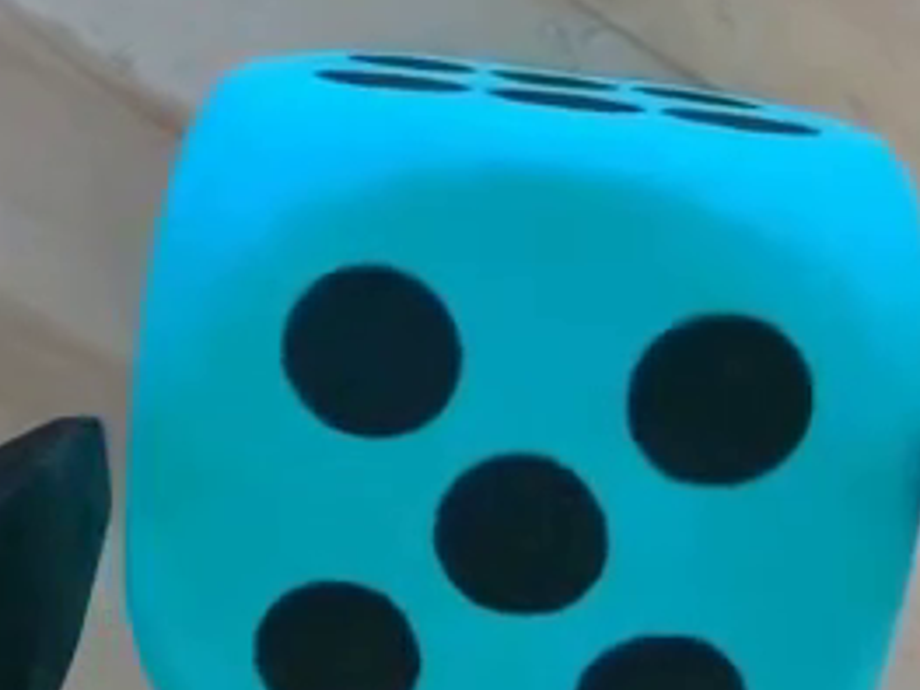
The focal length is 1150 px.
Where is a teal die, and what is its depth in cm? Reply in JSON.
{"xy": [519, 464], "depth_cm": 10.7}
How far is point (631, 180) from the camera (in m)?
0.102
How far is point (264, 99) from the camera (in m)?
0.104
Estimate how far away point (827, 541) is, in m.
0.108
